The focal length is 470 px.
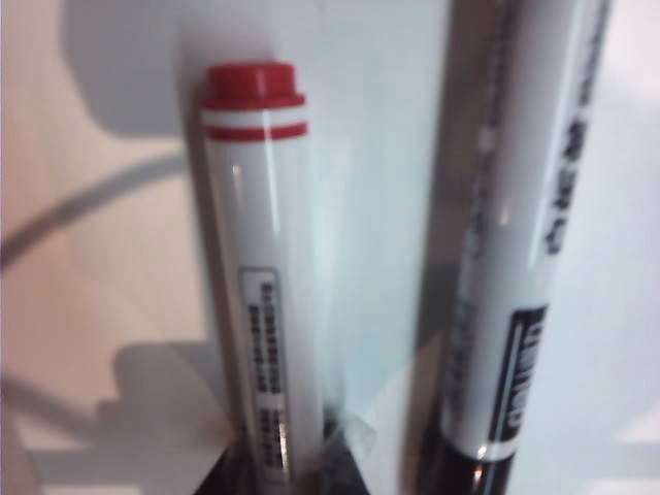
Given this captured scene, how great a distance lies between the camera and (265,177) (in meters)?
0.068

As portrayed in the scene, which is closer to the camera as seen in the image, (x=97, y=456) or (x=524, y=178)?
(x=524, y=178)

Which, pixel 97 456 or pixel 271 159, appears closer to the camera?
pixel 271 159

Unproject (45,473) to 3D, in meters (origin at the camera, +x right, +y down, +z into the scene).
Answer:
(-0.067, 0.053, 0.109)

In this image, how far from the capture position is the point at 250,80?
0.213 feet

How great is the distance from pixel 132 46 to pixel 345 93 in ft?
0.112

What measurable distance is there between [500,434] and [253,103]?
7.2 cm

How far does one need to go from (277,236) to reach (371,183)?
0.021 meters

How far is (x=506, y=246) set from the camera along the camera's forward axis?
0.241 feet

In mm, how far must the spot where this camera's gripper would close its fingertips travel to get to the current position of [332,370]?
14

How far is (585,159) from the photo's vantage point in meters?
0.081

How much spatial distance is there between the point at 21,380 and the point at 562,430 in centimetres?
11.7

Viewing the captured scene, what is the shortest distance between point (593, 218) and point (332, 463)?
0.209 ft

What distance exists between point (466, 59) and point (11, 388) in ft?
0.361

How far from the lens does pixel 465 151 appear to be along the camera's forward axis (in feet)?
0.262

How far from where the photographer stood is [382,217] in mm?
85

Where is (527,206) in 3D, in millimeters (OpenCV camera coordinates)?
(29, -6, 70)

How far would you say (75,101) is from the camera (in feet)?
0.251

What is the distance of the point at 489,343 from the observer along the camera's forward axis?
8.0 centimetres

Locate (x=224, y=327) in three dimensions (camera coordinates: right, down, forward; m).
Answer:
(-0.022, 0.016, 0.093)

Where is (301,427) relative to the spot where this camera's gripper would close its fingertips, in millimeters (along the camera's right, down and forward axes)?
(3, -4, -10)

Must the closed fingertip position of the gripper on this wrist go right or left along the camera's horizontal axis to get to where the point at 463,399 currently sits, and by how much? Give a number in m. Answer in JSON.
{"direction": "right", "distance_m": 0.032}

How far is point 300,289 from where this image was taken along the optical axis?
0.076 m

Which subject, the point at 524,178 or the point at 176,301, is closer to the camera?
the point at 524,178
